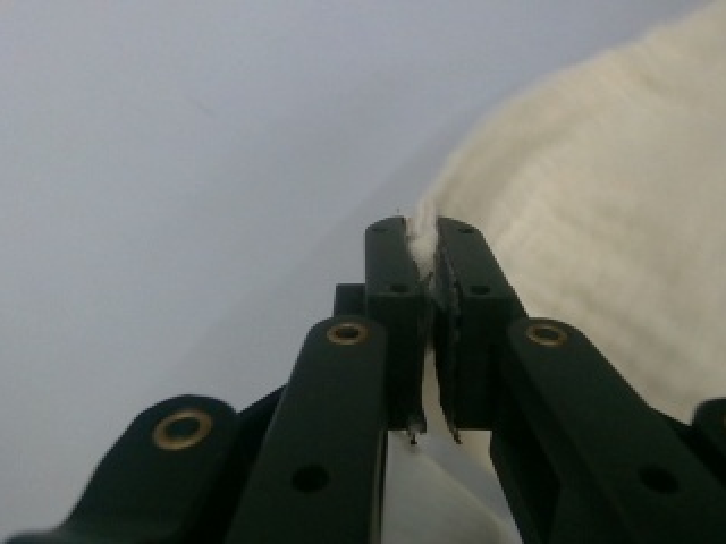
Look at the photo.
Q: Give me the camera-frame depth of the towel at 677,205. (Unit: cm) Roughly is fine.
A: around 16 cm
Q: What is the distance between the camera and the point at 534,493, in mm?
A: around 69 mm
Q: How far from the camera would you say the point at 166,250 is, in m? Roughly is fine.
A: around 0.16 m
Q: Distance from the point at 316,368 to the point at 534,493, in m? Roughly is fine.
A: around 0.04 m
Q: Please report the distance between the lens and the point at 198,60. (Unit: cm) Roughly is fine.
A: around 19 cm
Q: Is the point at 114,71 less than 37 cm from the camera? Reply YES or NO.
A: YES
